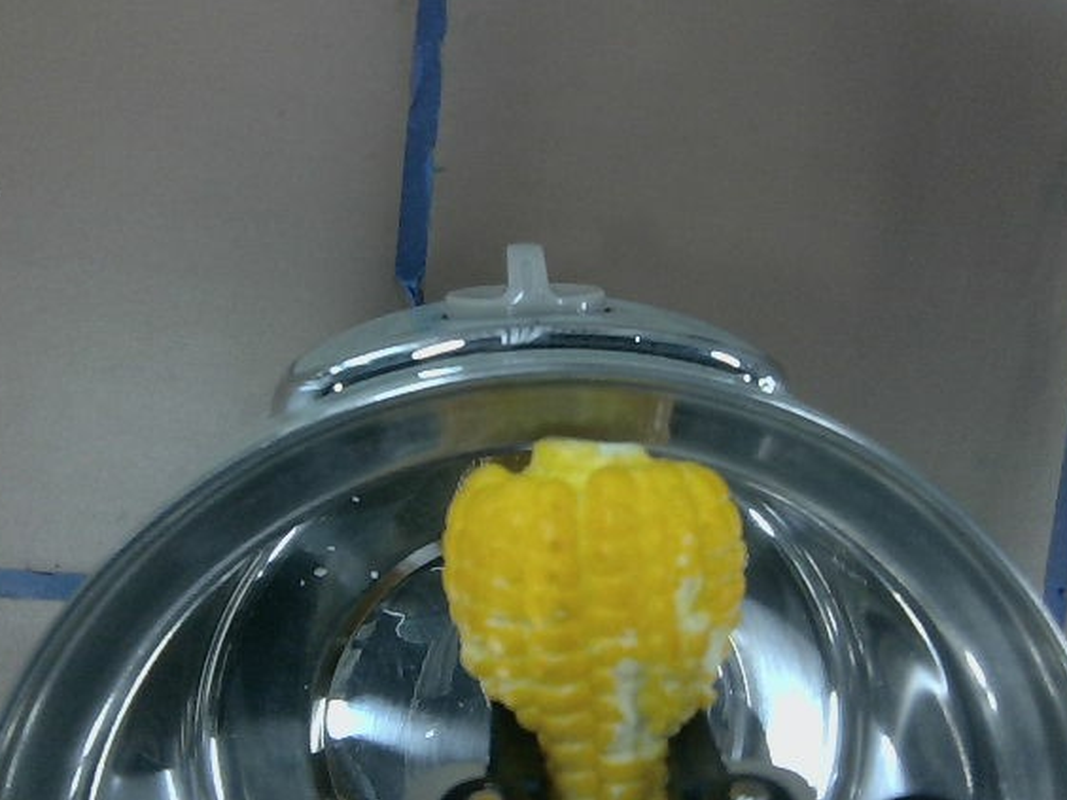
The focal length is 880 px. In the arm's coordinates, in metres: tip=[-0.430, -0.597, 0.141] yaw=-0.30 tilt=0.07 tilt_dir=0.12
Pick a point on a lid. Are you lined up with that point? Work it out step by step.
Lid: pixel (254, 664)
Spot straight below the gripper: (589, 726)
Offset right in the picture ≈ -0.084 m
Offset up in the picture ≈ -0.020 m (as if seen from straight overhead; perspective puts the point's pixel above the landing spot)
Picture right, in the arm's axes = (cos(yaw), sin(yaw)) = (cos(-0.30), sin(-0.30)) = (0.955, -0.296)
Picture up, in the arm's axes = (-sin(yaw), cos(yaw)) = (0.296, 0.955)
Move = offset right × picture right + offset up × picture up = -0.084 × (0.955, -0.296) + (-0.020) × (0.296, 0.955) = (-0.086, 0.006) m
New position = tip + move = (-0.430, -0.597) + (-0.086, 0.006) = (-0.516, -0.591) m
Length of the move = √((-0.086)² + 0.006²) = 0.086 m
Lined up (within 0.02 m)? 0.086 ≥ 0.02, so no
